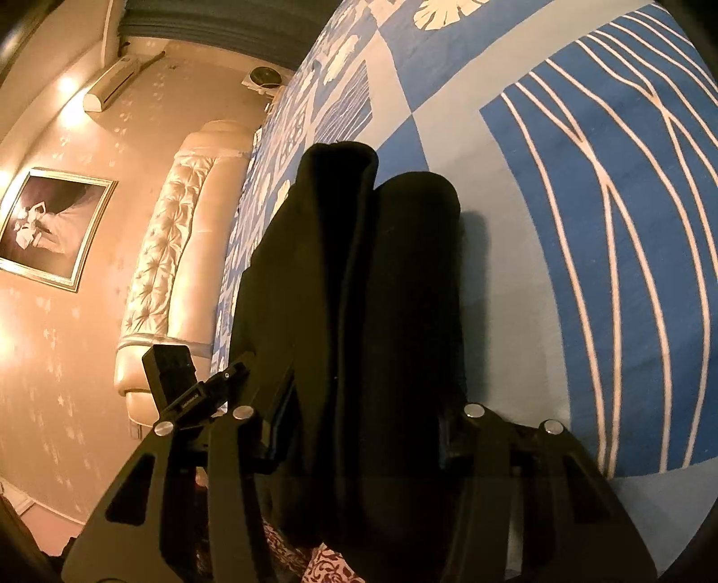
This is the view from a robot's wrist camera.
[request] Let me know whether the padded headboard near (179, 251) is farther from the camera than 60 cm. Answer yes or no.
[reply] Yes.
[request] Range to point (562, 241)?
[reply] Around 7.2 cm.
[request] So how far away from us is point (305, 335) in this picture?
[reply] Around 10.2 cm.
[request] Which one is farther, camera-wise: point (294, 447) or point (138, 357)?
[reply] Point (138, 357).
[request] In the actual world, the padded headboard near (179, 251) is how far from point (508, 153)?
[reply] Around 160.7 cm.
[request] I want to know how far point (379, 102) is from the camera.
[reply] Around 20.5 cm.
[request] At what distance from the camera does point (508, 153) appear?
[reply] Around 9.4 cm.
[request] Report the depth value at point (225, 424).
[reply] Around 7.0 cm.
